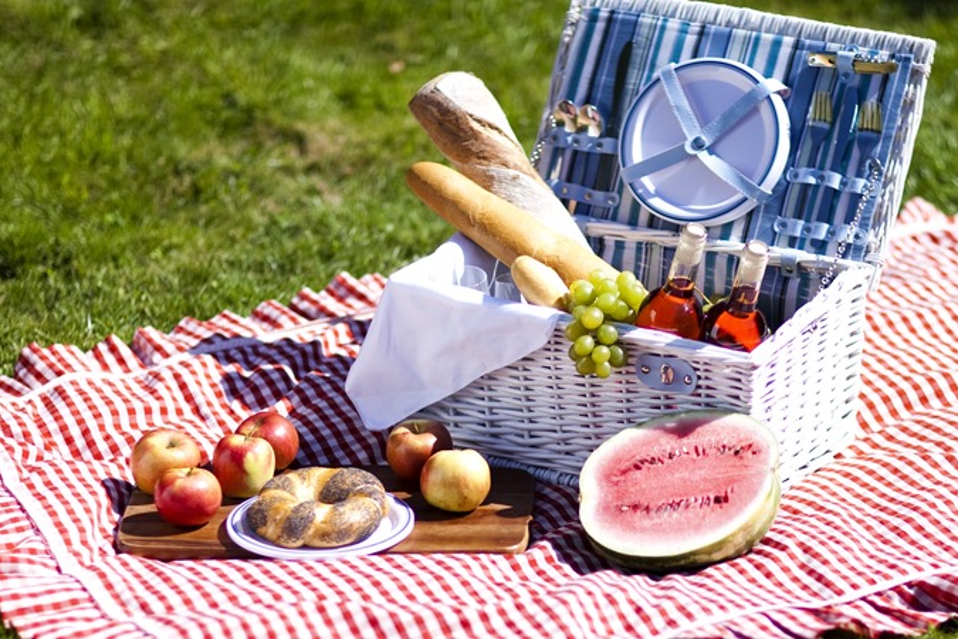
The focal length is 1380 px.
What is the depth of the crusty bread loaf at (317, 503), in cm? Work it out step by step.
Opposite edges: (248, 509), (387, 509)
True size ≈ 31.4 cm
Size in the image = 387 - 248 = 139 px
Distance from the camera = focal length · true size / size in the image = 1380 · 31.4 / 139 = 311.7 cm
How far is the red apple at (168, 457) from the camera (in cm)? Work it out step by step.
Opposite edges: (132, 477), (196, 441)
True size ≈ 17.8 cm
Size in the image = √((196 - 132)² + (477 - 441)²) = 73 px
Distance from the camera = focal length · true size / size in the image = 1380 · 17.8 / 73 = 336.5 cm
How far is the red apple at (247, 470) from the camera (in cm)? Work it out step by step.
Opposite edges: (243, 434), (243, 498)
True size ≈ 15.5 cm
Size in the image = 498 - 434 = 64 px
Distance from the camera = focal length · true size / size in the image = 1380 · 15.5 / 64 = 334.2 cm
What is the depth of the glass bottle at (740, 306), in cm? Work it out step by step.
Opposite edges: (751, 240), (749, 352)
True size ≈ 26.0 cm
Size in the image = √((751 - 749)² + (352 - 240)²) = 112 px
Distance from the camera = focal length · true size / size in the image = 1380 · 26.0 / 112 = 320.4 cm
